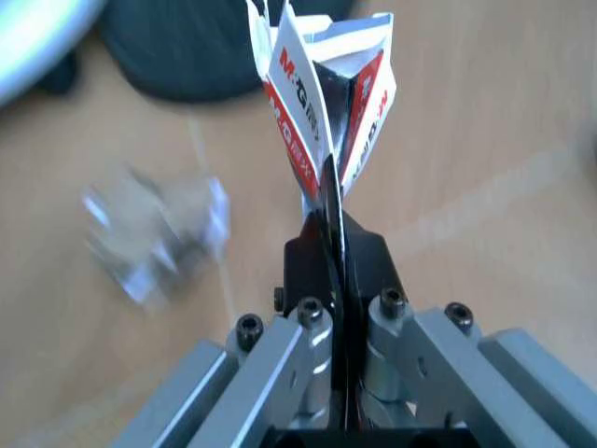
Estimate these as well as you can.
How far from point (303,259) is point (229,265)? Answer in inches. 7.7 in
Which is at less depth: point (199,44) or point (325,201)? Point (325,201)
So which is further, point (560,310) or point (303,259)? Point (560,310)
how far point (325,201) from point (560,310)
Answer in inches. 10.0 in
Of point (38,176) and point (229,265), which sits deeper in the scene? Point (38,176)
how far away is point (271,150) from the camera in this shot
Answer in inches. 13.1 in
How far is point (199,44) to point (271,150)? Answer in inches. 5.1 in
